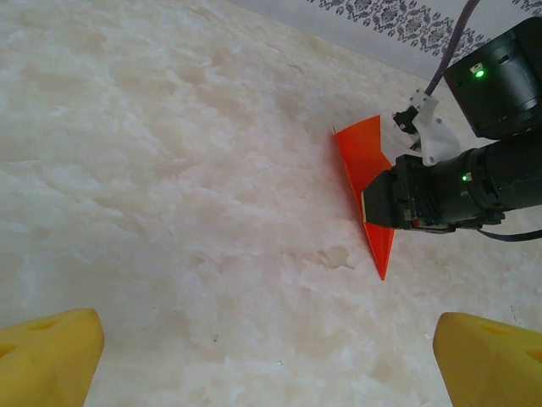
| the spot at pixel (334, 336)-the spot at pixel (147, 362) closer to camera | the spot at pixel (147, 362) |
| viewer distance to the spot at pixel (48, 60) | 33 cm |
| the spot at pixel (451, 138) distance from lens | 32 cm |
